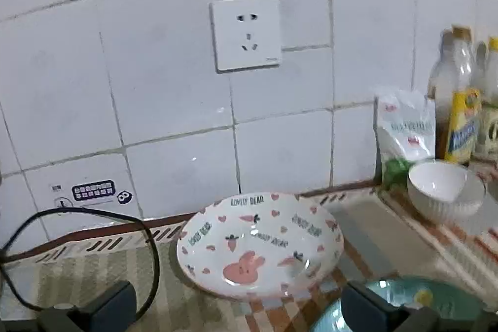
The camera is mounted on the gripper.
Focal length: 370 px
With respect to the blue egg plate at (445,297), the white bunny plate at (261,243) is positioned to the left in the frame.
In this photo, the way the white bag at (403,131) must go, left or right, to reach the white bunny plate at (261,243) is left.
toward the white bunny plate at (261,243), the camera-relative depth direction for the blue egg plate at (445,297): farther
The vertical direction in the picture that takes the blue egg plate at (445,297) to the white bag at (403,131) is up.
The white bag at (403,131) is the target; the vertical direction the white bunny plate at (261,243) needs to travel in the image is up.
